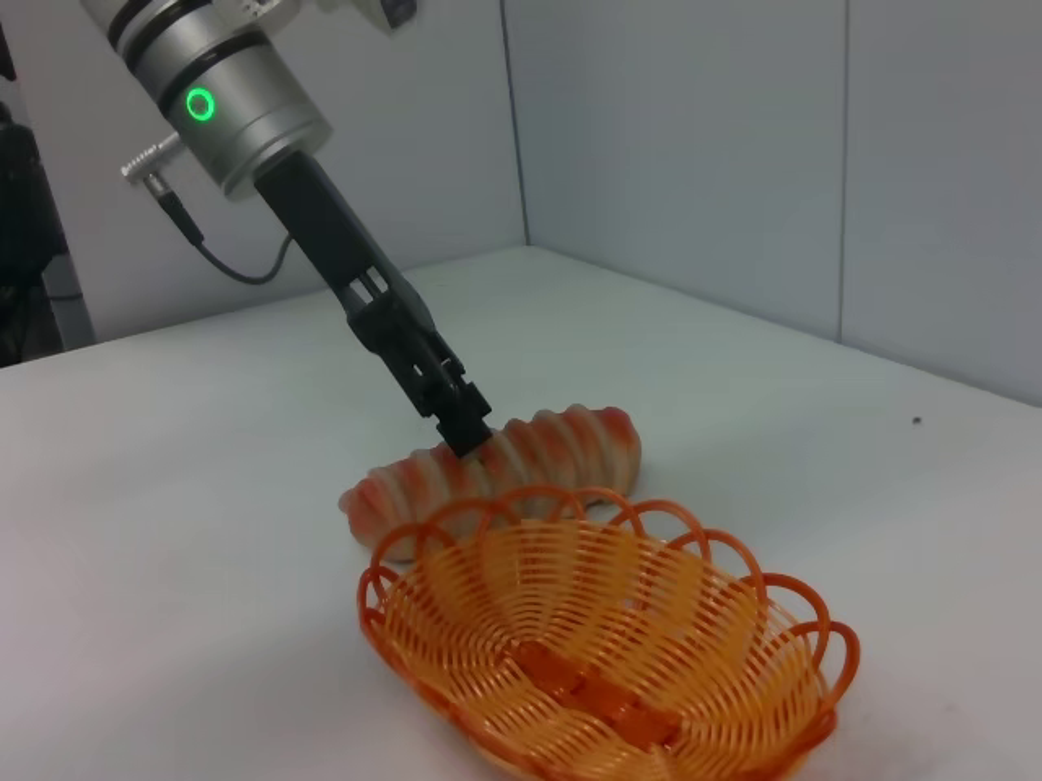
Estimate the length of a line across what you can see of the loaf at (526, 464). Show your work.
Real span ≈ 14.4 cm
Endpoints: (339, 505), (639, 440)
Apparent span = √((639 - 339)² + (505 - 440)²) = 307 px
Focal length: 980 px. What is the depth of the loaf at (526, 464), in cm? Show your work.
Depth = focal length × real span / apparent span = 980 × 14.4 / 307 = 46.0 cm
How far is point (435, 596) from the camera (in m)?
0.376
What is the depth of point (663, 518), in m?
0.454
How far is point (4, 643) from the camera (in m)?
0.420
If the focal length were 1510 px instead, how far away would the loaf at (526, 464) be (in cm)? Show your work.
Depth = focal length × real span / apparent span = 1510 × 14.4 / 307 = 70.8 cm
